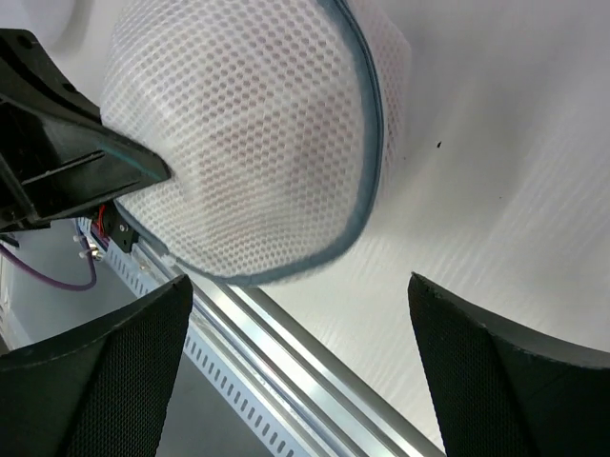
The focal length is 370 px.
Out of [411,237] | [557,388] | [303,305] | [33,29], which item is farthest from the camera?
[33,29]

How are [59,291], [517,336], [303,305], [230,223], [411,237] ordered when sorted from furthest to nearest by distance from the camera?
[59,291], [303,305], [411,237], [230,223], [517,336]

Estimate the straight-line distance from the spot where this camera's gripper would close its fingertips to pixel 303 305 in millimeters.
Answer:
177

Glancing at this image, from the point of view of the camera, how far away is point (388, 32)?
0.546 ft

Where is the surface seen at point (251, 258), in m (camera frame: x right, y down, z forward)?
(-0.027, 0.015, 0.195)

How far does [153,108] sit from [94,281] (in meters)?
0.455

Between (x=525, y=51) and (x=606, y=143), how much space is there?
65 mm

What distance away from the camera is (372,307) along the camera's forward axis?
28.2cm

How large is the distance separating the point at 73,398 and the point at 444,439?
10.1 cm

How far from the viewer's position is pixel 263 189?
0.563 ft

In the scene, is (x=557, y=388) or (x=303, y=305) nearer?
(x=557, y=388)

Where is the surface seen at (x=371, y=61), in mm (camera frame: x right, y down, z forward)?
(26, -66, 144)

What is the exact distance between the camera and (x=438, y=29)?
22.8 cm

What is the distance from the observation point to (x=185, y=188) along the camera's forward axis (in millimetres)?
184

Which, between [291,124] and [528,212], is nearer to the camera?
[291,124]

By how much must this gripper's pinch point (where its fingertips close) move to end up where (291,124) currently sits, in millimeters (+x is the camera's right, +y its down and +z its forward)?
(-3, -64, 5)

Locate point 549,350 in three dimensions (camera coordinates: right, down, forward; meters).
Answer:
(0.049, 0.024, 0.074)

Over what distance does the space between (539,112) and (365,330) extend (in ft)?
0.608

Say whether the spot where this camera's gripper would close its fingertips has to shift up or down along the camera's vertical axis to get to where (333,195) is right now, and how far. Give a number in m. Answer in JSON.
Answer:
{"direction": "up", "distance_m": 0.036}

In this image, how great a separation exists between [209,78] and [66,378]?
4.81 inches

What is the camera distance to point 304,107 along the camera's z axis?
0.150 metres

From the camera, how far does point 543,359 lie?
68 millimetres

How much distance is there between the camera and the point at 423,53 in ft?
0.773

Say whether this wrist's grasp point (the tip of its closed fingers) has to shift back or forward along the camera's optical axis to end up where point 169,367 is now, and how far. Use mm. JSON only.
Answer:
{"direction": "back", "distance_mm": 27}

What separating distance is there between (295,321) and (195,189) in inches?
7.29

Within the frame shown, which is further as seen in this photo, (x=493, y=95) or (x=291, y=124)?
(x=493, y=95)

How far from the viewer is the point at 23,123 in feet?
0.634
